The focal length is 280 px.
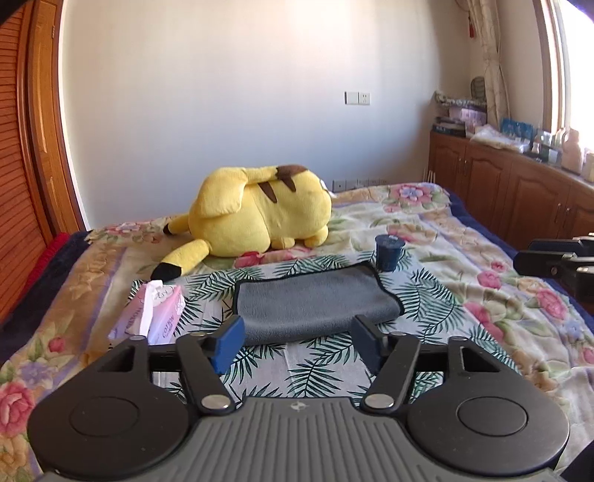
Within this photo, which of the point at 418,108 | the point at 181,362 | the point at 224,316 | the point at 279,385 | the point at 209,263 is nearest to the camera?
the point at 181,362

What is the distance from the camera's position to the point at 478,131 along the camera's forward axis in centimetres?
129.8

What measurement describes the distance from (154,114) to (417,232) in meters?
1.53

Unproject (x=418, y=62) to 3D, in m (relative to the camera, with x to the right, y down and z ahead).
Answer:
(0.821, -1.345, 1.425)

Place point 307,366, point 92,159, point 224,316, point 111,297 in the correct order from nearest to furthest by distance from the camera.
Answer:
point 307,366
point 224,316
point 111,297
point 92,159

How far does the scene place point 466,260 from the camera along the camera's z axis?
26.05 inches

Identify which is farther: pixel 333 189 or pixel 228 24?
pixel 333 189

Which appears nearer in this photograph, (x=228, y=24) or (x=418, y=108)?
(x=228, y=24)

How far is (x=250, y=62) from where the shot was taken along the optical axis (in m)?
1.29

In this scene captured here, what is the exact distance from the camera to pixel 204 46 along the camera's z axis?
1.18 meters

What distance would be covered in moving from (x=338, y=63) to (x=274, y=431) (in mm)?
1828

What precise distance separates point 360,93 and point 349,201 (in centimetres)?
99.5

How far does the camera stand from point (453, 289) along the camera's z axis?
0.56 m

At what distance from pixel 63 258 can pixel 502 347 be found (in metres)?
1.11

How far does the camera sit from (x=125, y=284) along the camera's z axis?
0.58 meters

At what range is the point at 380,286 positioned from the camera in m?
0.53

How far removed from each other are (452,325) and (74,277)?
884mm

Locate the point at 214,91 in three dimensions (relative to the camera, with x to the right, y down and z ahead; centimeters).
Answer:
(-49.5, -96.1, 133.9)

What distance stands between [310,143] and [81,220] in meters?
1.62

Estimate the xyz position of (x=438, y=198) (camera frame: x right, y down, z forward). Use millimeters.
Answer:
(558, -236, 998)

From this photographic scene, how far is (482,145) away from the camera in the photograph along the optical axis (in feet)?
4.07

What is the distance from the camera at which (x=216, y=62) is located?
124.8cm

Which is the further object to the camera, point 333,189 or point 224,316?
point 333,189
